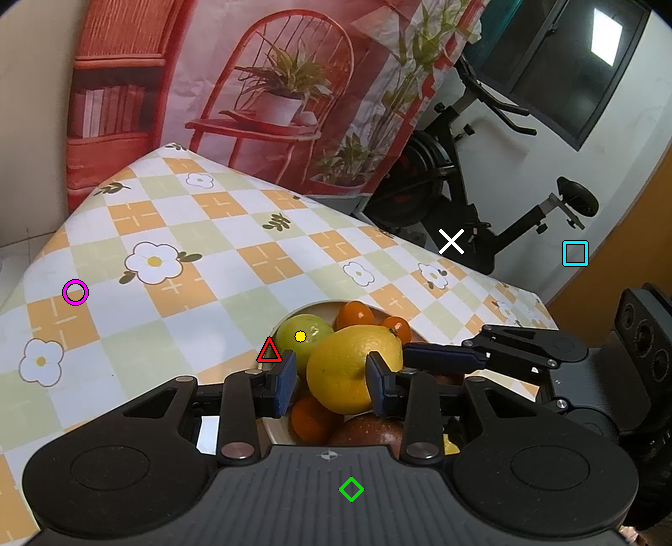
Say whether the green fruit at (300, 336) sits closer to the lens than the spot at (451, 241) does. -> Yes
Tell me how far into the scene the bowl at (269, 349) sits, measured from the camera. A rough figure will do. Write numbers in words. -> Twenty-two centimetres
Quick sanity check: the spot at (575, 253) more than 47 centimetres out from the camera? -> Yes
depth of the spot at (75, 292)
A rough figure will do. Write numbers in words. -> Nineteen centimetres
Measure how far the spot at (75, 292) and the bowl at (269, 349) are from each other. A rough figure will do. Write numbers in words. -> Seventeen centimetres
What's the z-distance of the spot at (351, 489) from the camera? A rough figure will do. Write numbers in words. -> Five centimetres
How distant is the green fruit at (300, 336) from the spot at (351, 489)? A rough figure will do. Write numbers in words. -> Seventeen centimetres
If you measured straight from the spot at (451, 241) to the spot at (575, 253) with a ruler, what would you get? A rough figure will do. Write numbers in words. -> Sixty-five centimetres
